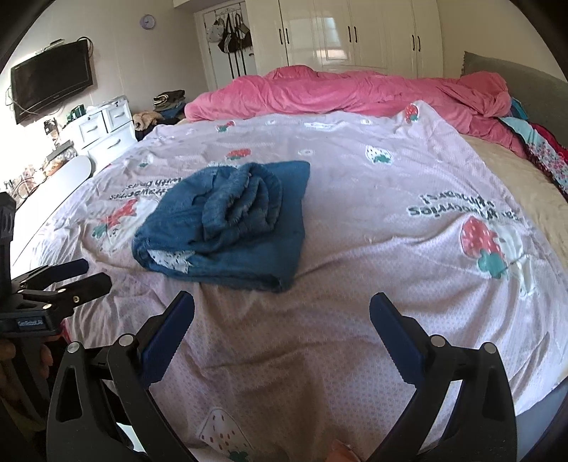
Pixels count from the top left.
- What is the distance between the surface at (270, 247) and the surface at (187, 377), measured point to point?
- The distance is about 13.8 centimetres.
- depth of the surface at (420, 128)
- Roughly 42.0 centimetres.
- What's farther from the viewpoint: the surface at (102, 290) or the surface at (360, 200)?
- The surface at (360, 200).
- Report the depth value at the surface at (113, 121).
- 105.5 centimetres.
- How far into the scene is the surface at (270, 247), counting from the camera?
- Around 20.5 centimetres.
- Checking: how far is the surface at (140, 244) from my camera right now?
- 19.4 centimetres from the camera.
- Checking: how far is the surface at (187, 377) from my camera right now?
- About 12.9 centimetres.
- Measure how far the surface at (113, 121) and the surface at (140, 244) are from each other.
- About 160.2 centimetres apart.
